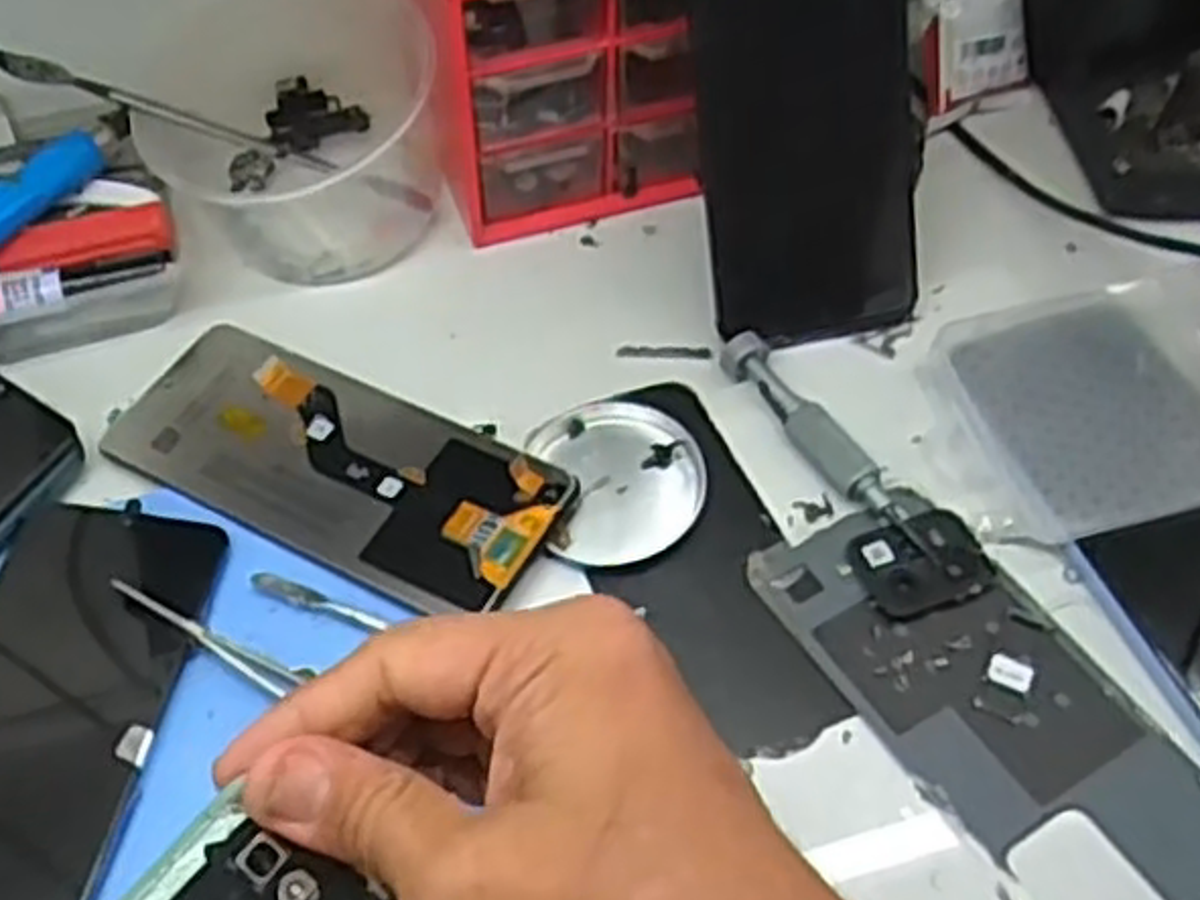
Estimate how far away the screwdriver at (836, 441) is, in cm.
45.4
